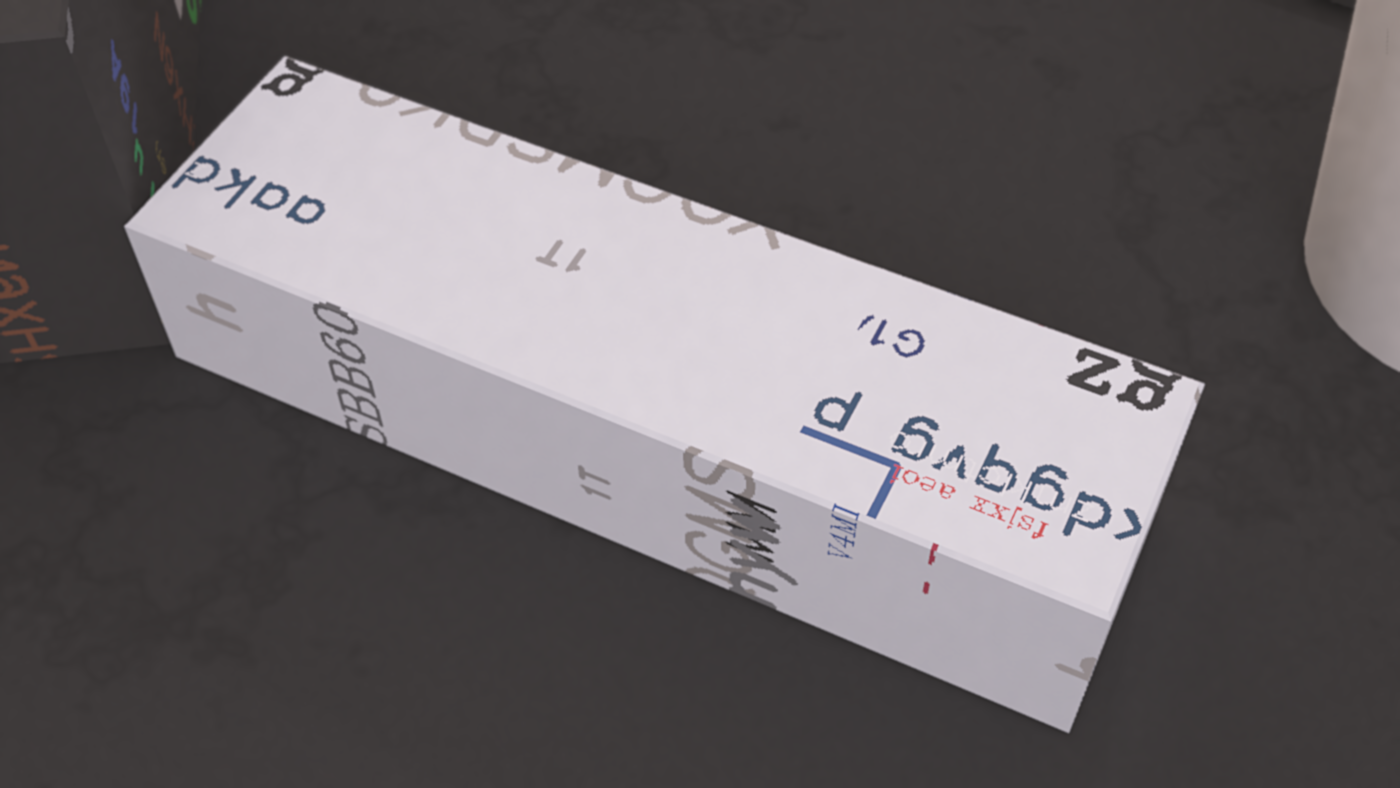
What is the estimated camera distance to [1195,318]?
326mm

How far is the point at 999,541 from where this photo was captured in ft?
0.827

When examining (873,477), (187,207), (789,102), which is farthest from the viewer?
(789,102)

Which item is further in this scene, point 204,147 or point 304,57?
point 304,57

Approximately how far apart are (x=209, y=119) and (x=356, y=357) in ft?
0.326

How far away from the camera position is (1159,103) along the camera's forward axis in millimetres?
362

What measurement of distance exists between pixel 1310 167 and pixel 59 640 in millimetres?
257

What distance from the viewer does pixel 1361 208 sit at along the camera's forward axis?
0.991 ft

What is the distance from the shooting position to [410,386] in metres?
0.288

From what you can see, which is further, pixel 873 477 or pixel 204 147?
pixel 204 147

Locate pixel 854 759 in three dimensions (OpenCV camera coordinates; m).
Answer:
(0.025, 0.058, 0.272)

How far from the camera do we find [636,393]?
0.883ft

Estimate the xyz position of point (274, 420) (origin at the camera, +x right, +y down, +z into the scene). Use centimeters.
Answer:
(-7.8, 0.5, 31.3)

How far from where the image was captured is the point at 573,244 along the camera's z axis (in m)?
0.288

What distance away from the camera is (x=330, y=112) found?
30.8 cm

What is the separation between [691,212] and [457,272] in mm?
41

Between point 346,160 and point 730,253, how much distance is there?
0.233 ft

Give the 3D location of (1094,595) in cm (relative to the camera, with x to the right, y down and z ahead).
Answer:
(5.7, 2.9, 24.7)

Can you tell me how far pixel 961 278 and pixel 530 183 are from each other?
0.089 meters

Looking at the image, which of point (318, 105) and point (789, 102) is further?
point (789, 102)

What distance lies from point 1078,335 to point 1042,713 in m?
0.083

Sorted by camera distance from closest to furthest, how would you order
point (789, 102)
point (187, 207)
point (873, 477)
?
1. point (873, 477)
2. point (187, 207)
3. point (789, 102)

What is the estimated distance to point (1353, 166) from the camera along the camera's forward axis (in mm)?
300
